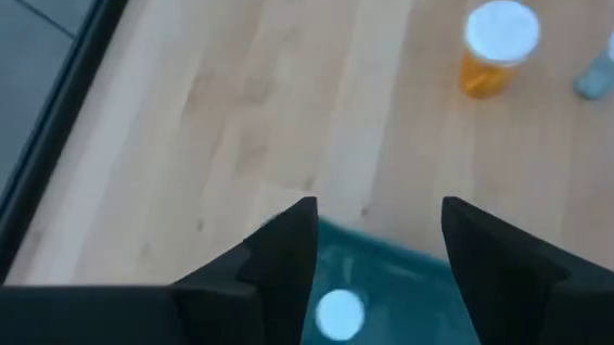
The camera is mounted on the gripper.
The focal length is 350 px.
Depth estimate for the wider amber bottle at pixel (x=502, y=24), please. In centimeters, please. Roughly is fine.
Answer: 22 centimeters.
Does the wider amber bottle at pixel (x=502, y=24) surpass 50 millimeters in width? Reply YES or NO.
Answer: NO.
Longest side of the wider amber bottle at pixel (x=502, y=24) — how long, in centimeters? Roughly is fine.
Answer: 7 centimeters.
